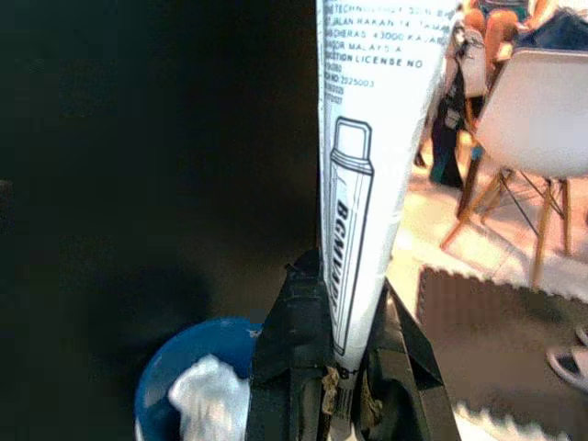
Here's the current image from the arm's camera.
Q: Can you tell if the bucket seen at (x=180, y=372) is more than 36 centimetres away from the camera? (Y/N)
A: Y
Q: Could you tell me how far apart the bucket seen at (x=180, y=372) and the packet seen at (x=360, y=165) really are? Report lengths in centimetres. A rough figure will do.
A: 79 centimetres
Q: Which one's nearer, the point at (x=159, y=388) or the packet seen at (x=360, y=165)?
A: The packet seen at (x=360, y=165)
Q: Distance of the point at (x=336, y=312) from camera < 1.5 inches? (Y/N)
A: N
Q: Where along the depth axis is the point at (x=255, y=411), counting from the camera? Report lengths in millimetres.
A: 64 millimetres
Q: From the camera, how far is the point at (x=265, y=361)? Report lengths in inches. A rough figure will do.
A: 3 inches
